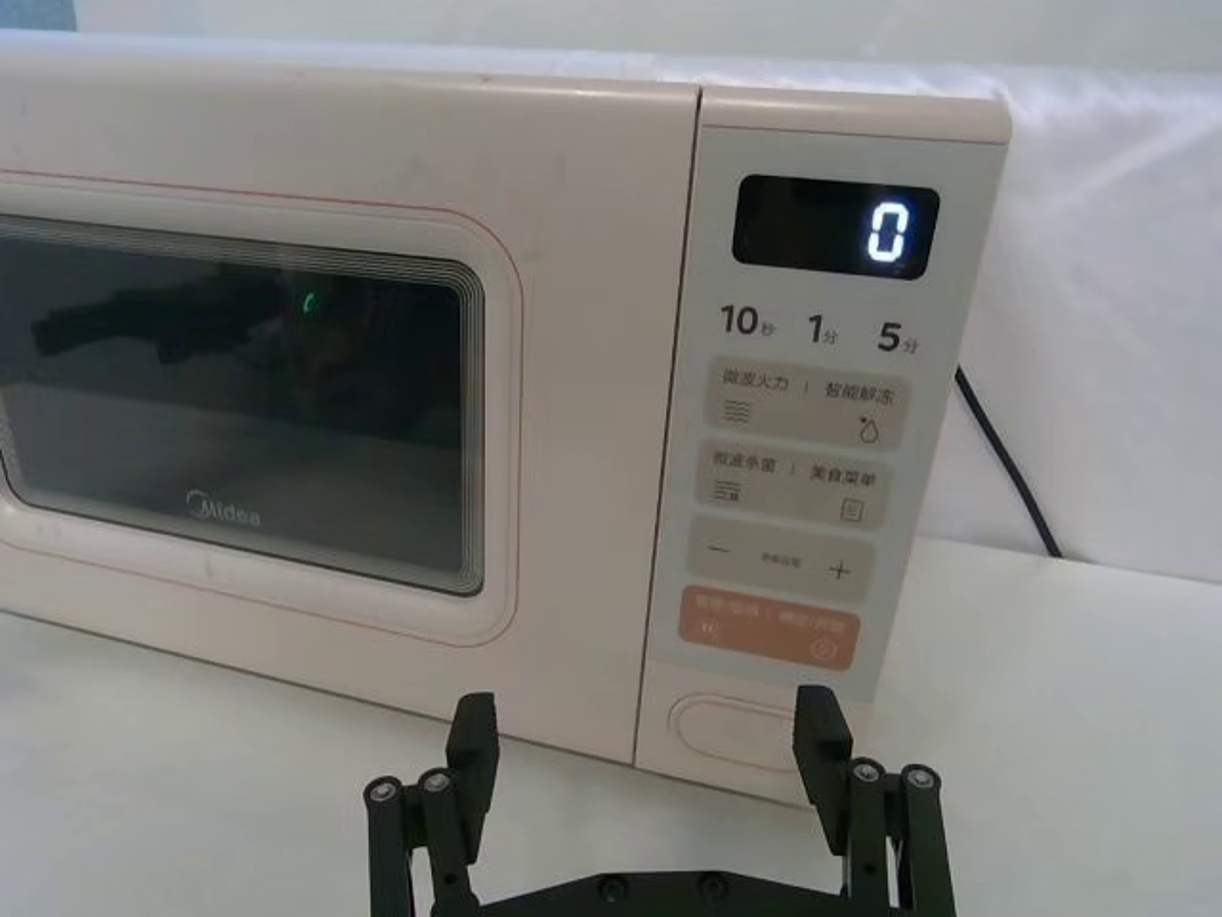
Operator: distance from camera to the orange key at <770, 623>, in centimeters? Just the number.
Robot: 25.4
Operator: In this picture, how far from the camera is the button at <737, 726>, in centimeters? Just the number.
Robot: 27.2
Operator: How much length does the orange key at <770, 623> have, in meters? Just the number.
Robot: 0.059
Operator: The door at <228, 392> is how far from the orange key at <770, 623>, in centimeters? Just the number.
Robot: 21.8
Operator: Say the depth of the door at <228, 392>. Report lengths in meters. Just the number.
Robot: 0.285
